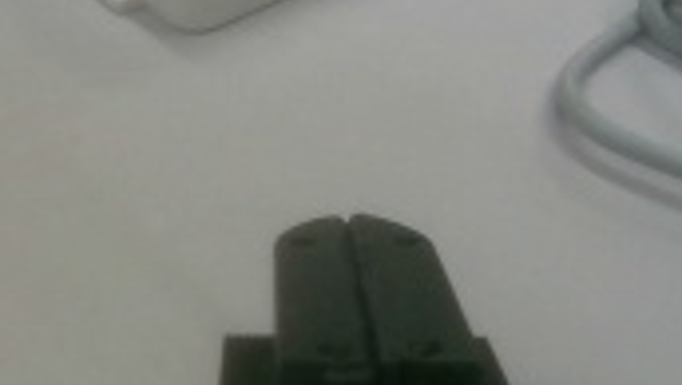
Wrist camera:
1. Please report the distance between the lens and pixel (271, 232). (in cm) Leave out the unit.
23.0
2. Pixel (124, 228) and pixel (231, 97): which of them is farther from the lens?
pixel (231, 97)
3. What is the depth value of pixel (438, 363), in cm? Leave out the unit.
8.0
